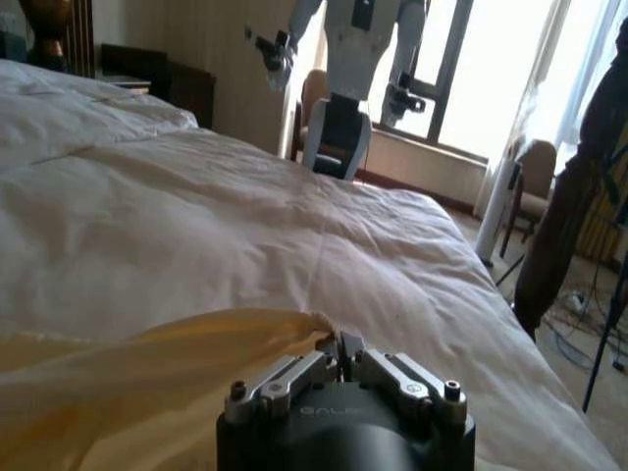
the point at (x=400, y=160) range from camera:
148.3 inches
farther object (the point at (x=90, y=168) | the point at (x=511, y=108)):
The point at (x=511, y=108)
depth gap the point at (x=446, y=82) vs the point at (x=601, y=138):
119.8 inches
the point at (x=78, y=406) distance from lens:
9.9 inches
